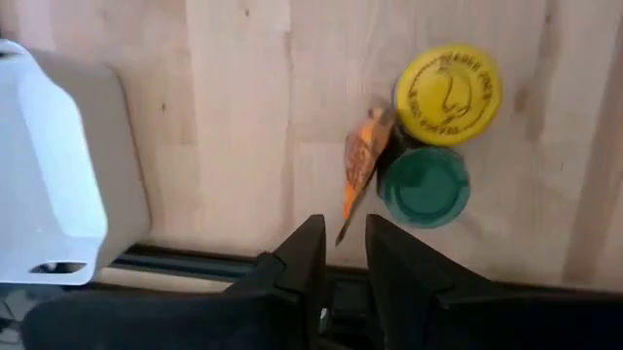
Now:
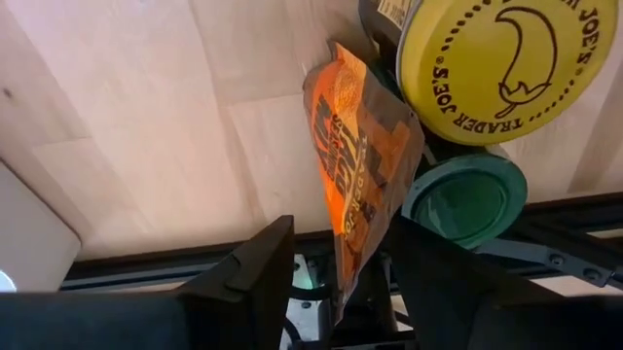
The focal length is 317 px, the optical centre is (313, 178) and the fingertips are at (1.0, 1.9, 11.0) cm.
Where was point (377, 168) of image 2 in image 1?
[374, 147]
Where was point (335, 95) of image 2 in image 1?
[364, 129]
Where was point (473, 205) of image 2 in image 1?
[434, 188]
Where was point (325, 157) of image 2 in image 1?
[350, 171]
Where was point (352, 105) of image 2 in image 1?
[371, 128]
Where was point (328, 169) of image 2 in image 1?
[350, 178]
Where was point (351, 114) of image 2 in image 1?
[369, 132]
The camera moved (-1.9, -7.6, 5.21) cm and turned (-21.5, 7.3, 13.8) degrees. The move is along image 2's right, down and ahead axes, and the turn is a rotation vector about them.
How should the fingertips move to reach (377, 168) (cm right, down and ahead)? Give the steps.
In image 1: (374, 147)
Lens distortion: small
With the camera's turn undone = (374, 147) rotated by (21.5, -7.3, -13.8) degrees = (312, 8)
Parallax in y = 8 - 168 = -160 px
Pixels from centre = 8 - 178 = -170 px
Depth = (focal length * move down - pixels from centre * move ahead) / parallax = (317 * (-7.6) - (-170) * 5.21) / (-160) = (-2409.2 - (-885.7)) / (-160) = -1523.5 / (-160) = 9.5 cm
Right of the camera = (x - centre x) * depth / focal length = (377 - 313) * 9.5 / 317 = 1.9 cm
Down from the camera = (y - centre y) * depth / focal length = (168 - 178) * 9.5 / 317 = -0.3 cm
From the fingertips = (right, down, depth) - fingertips = (1.9, -0.3, 9.5) - (1.0, 1.9, 11.0) = (0.9, -2.2, -1.5) cm
If I closed now, would that point be between the fingertips? no
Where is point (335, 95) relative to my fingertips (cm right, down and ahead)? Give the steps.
In image 1: (364, 129)
Lens distortion: small
With the camera's turn undone = (364, 129) rotated by (21.5, -7.3, -13.8) degrees = (297, -13)
Parallax in y = -13 - 95 = -108 px
Pixels from centre = -13 - 178 = -191 px
Depth = (focal length * move down - pixels from centre * move ahead) / parallax = (317 * (-7.6) - (-191) * 5.21) / (-108) = (-2409.2 - (-995.11)) / (-108) = -1414.09 / (-108) = 13.1 cm
Right of the camera = (x - centre x) * depth / focal length = (335 - 313) * 13.1 / 317 = 0.9 cm
Down from the camera = (y - centre y) * depth / focal length = (95 - 178) * 13.1 / 317 = -3.4 cm
From the fingertips = (right, down, depth) - fingertips = (0.9, -3.4, 13.1) - (1.0, 1.9, 11.0) = (-0.1, -5.3, 2.1) cm
If I closed now, would that point be between the fingertips? no
